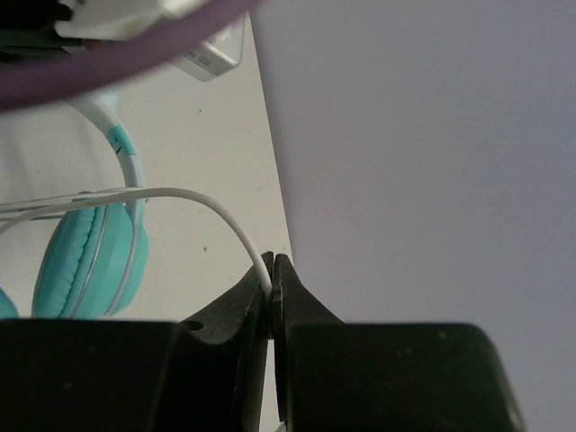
How far in front of the tool tip does the headphones at pixel (91,274) sit along the gripper's axis, ignoring sideways offset in mm? Format: JSON

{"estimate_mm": 27}

Left or right: which way must the jaws travel to line up with the headphones at pixel (91,274)? Format: JSON

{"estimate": "left"}

